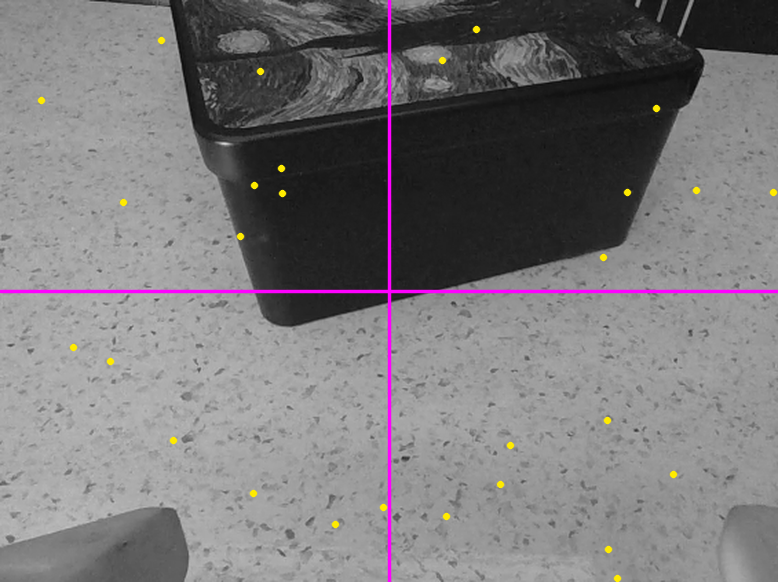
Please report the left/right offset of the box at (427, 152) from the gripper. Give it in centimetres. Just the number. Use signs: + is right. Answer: -0.7
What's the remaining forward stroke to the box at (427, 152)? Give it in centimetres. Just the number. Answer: 11.4
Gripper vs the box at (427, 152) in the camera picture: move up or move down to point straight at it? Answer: up
